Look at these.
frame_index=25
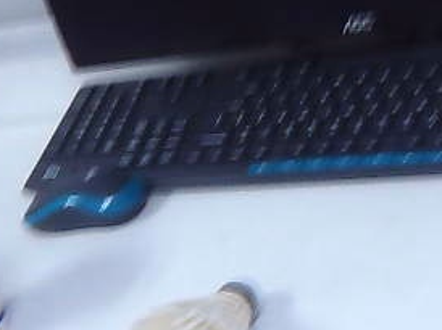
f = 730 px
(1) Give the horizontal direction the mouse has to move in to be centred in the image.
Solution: right
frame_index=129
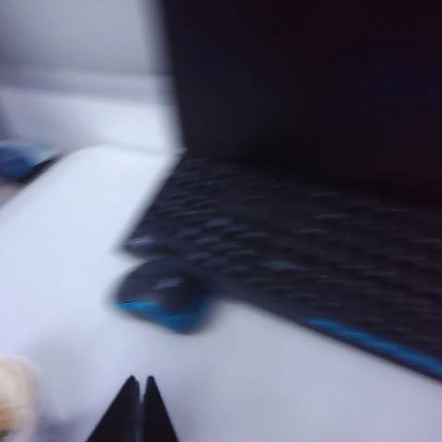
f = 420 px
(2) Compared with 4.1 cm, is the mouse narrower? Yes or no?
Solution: no
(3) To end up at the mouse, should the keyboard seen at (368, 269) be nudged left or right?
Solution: left
